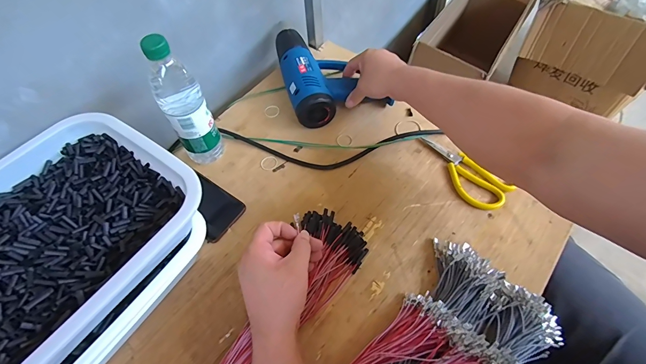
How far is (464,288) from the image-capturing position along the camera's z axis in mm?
436

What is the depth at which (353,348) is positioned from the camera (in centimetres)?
42.2

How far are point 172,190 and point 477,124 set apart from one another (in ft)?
1.236

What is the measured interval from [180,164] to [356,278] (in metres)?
0.280

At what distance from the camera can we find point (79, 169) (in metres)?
0.429

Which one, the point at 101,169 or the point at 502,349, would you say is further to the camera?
the point at 101,169

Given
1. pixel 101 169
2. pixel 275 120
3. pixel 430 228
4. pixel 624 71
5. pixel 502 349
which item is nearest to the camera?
pixel 502 349

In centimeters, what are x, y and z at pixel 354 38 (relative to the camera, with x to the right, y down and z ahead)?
(9.5, -43.2, 102.0)

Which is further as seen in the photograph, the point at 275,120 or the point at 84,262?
the point at 275,120

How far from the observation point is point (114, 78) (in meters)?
0.520

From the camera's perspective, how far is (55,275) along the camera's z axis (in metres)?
0.351

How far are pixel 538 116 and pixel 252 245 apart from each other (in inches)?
13.27

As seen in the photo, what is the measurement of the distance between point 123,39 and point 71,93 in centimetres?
10.8

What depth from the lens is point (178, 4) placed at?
0.544m

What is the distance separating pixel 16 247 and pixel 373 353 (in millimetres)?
414

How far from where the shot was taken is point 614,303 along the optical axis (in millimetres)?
480

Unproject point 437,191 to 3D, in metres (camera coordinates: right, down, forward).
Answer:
(0.182, 0.015, 0.539)

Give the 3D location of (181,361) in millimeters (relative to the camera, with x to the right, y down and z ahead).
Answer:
(-180, 228, 430)

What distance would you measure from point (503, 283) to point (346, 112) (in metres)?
0.375

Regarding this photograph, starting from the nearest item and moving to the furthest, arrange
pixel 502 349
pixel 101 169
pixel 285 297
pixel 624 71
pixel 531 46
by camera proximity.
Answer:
pixel 285 297 → pixel 502 349 → pixel 101 169 → pixel 624 71 → pixel 531 46

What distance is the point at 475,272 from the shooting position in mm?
441

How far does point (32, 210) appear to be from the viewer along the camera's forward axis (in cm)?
39.6
